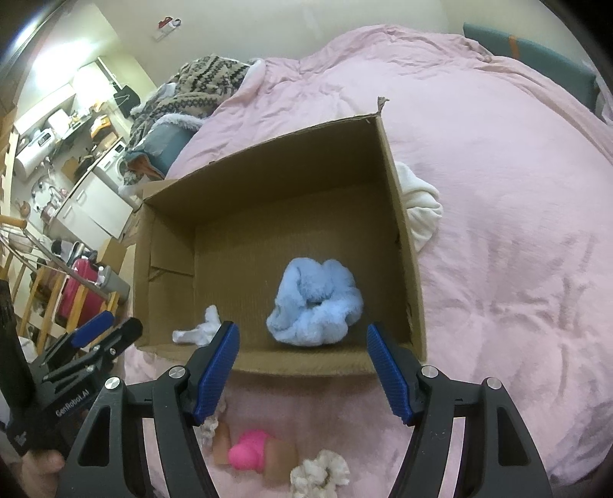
[INFO] fluffy light-blue cloth (x, y): x=314, y=303
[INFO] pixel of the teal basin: can't see any teal basin
[INFO] white cloth position in the image: x=420, y=207
[INFO] open cardboard box position in the image: x=268, y=169
[INFO] depth reading for the point at x=390, y=261: 0.23 m
[INFO] depth of the point at x=332, y=462: 0.15 m
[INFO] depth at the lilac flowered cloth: can't see any lilac flowered cloth
